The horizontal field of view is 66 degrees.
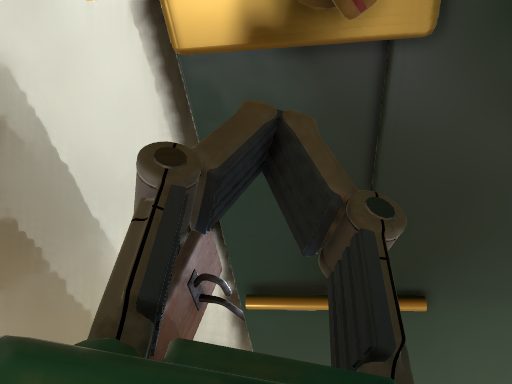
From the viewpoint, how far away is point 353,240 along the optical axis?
92 mm

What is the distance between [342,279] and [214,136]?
4.9cm

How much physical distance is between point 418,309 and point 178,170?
0.262m

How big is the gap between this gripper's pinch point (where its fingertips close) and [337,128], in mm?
95

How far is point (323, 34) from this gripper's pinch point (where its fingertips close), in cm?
5.4

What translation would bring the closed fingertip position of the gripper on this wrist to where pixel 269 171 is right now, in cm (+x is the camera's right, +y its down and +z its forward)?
(0.0, 0.7, 0.2)

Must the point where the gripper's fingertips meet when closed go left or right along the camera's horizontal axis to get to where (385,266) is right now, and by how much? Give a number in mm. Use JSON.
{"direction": "right", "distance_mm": 23}

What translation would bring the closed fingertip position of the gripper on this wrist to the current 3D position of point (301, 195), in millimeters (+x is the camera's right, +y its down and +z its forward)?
(8, 14, -18)

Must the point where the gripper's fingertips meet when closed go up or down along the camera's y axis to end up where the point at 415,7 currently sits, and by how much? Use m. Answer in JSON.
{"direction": "up", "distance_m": 0.051}

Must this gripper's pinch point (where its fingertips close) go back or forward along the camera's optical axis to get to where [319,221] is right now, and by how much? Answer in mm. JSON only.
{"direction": "back", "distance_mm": 25}

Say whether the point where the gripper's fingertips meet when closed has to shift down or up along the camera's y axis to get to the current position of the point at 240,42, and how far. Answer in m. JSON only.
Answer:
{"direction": "up", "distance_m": 0.044}

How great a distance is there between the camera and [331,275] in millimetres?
102

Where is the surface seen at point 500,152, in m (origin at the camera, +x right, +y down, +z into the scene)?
(0.127, -0.021, 0.206)

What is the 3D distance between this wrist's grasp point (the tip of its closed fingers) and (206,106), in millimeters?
92

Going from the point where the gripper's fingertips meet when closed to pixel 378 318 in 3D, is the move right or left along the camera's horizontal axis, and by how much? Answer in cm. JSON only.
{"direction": "right", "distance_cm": 1.8}

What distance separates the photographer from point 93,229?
1.007 feet

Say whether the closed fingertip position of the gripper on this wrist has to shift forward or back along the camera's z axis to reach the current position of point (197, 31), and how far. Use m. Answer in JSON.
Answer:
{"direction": "forward", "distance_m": 0.024}

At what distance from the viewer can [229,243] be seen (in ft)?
0.933

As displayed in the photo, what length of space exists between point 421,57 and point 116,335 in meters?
0.167

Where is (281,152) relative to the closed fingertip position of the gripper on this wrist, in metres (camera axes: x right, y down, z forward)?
(0.003, 0.001, -0.007)
